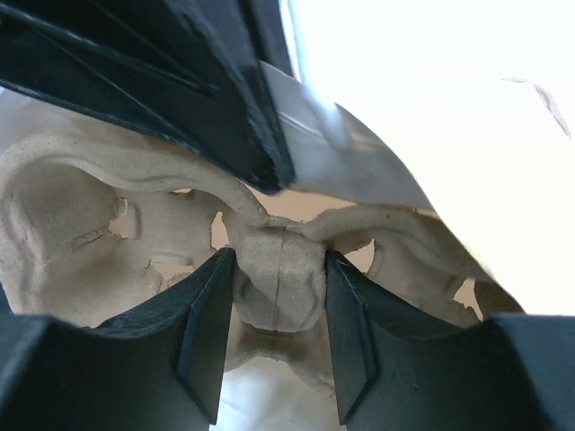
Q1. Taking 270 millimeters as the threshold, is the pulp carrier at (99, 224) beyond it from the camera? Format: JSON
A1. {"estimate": false}

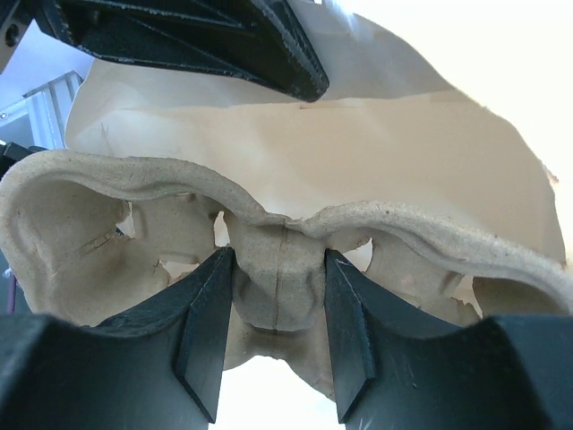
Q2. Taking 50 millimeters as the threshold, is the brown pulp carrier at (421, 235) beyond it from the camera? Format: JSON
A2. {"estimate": true}

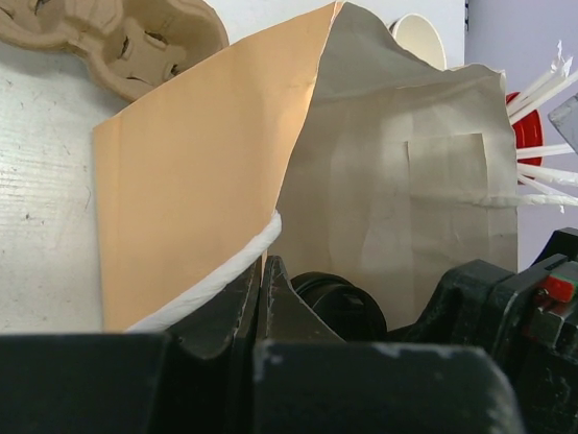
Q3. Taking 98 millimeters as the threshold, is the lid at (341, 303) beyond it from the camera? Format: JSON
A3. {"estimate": true}

